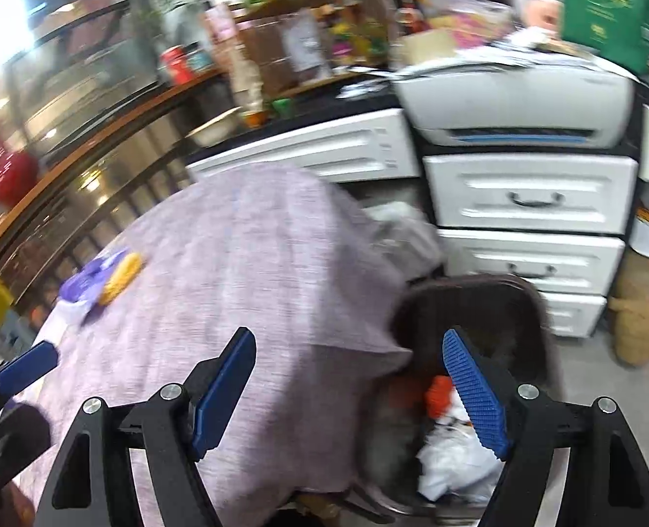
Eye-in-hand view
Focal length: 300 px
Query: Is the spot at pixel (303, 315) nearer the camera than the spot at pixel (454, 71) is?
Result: yes
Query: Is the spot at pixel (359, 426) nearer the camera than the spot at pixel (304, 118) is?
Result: yes
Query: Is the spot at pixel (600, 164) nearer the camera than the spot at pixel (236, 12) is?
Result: yes
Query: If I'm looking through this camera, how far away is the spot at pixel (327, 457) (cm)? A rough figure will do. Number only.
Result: 20
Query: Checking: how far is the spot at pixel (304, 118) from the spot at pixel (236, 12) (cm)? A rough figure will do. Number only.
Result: 45
